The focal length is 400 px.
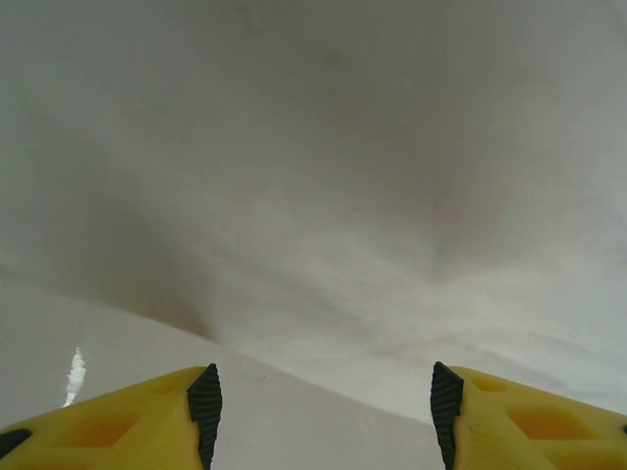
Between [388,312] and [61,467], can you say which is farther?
[388,312]

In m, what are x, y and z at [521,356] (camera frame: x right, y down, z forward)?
(0.075, 0.044, 0.141)

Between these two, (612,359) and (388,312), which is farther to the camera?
(612,359)

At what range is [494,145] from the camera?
0.305 feet

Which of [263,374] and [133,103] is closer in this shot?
[133,103]

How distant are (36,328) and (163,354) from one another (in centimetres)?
3.1

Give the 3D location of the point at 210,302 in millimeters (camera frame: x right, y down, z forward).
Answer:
(-27, 18, 104)

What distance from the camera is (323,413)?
0.139 m

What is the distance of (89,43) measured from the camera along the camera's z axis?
69 mm

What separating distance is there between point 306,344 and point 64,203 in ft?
0.236

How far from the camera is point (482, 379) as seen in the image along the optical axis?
0.265 ft

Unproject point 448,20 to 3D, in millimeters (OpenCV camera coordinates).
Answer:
(26, -41, 77)

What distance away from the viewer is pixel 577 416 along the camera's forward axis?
0.214 feet

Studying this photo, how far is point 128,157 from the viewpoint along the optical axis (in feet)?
0.264

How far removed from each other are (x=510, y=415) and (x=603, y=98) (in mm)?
75

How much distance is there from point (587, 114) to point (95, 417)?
0.122 meters

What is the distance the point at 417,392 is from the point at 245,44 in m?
0.124

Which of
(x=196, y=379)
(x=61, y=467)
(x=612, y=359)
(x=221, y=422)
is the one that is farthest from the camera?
(x=612, y=359)

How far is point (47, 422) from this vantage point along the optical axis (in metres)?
0.067

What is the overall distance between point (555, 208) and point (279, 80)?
81 mm

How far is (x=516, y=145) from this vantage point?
9.4 centimetres

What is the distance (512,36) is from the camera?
0.263 ft

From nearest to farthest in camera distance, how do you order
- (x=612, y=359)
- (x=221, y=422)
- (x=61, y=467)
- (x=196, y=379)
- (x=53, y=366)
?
(x=61, y=467) → (x=196, y=379) → (x=53, y=366) → (x=221, y=422) → (x=612, y=359)
